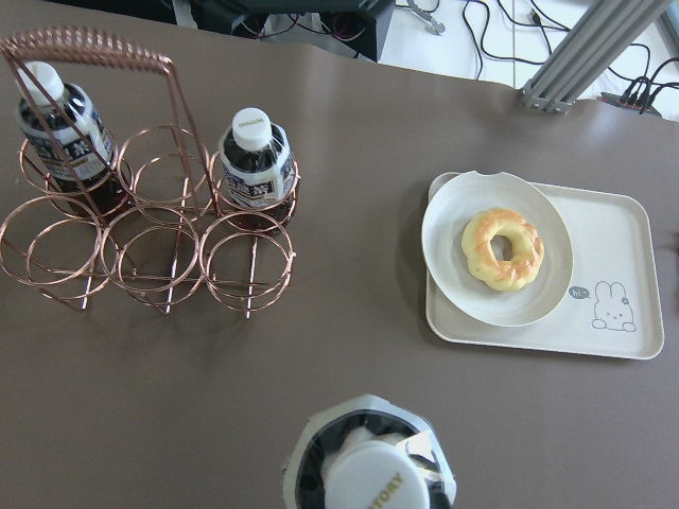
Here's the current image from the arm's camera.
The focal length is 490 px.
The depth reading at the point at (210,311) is 55.3 centimetres.
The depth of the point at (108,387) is 51.4 centimetres.
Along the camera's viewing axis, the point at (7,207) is 55.7 centimetres out.
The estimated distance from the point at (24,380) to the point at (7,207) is 19.8 centimetres.
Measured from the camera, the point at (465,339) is 58.2 centimetres away.
